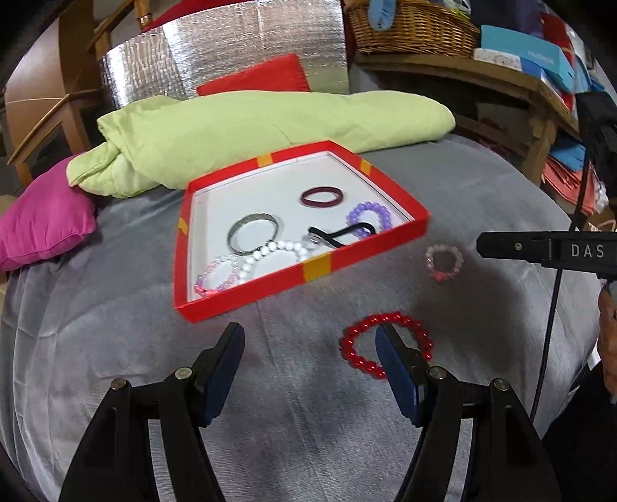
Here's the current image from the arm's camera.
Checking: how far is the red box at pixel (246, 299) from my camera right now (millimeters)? Around 208 millimeters.
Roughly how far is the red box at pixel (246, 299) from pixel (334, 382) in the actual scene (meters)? 0.106 meters or so.
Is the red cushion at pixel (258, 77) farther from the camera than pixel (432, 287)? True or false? True.
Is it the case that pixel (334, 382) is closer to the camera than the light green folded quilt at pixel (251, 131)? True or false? True.
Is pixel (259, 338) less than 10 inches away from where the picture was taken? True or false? True.
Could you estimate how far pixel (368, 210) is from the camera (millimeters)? Approximately 273 millimeters.
